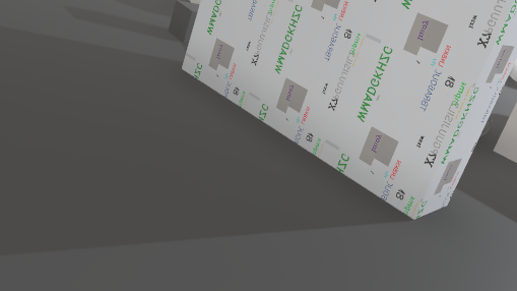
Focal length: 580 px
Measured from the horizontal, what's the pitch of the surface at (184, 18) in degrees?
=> 89
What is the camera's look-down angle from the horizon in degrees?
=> 22
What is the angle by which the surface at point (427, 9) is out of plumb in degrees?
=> 0
